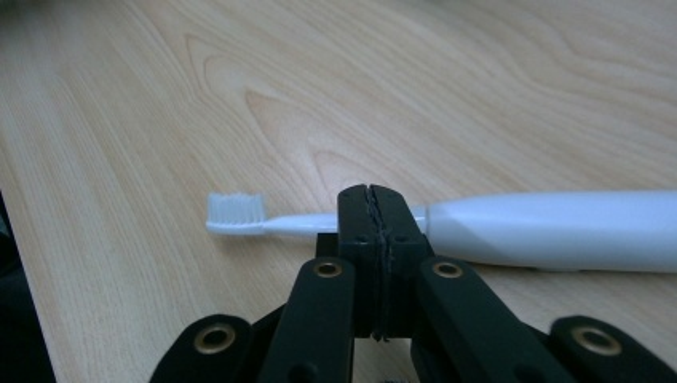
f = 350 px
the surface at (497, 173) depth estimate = 137 mm
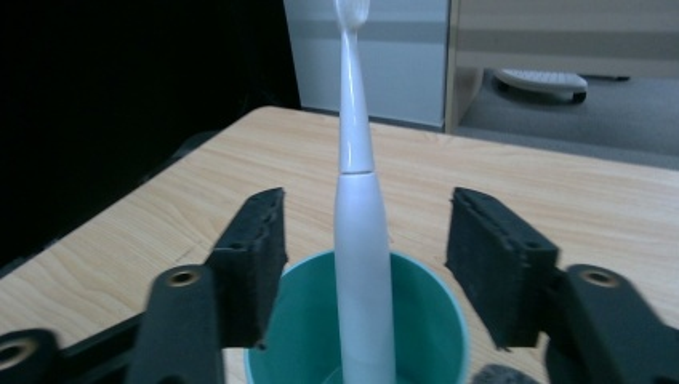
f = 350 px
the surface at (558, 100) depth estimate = 1659 mm
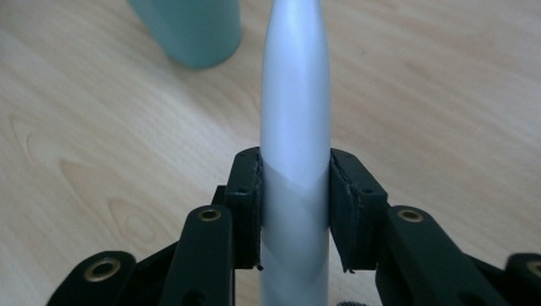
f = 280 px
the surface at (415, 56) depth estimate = 230 mm
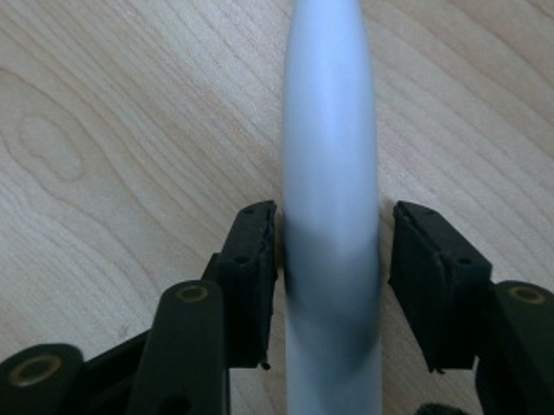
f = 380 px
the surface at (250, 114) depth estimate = 112 mm
